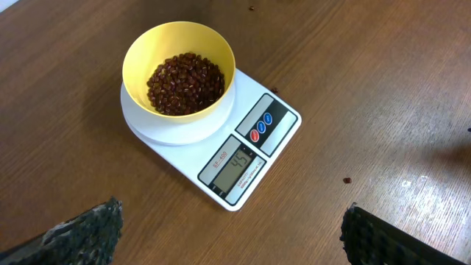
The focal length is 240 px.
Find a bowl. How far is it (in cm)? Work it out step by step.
Location: (182, 37)
Edges: (138, 39), (221, 101)
Size in pixels = sqrt((221 - 138)**2 + (101 - 39)**2) = 104 px
True size ~ 11.5 cm
Depth = focal length * true size / size in pixels = 240 * 11.5 / 104 = 26.5 cm
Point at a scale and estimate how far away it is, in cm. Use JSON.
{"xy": [223, 148], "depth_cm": 29.1}
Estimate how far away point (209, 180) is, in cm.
27.9
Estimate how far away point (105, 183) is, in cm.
29.6
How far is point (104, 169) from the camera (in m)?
0.302
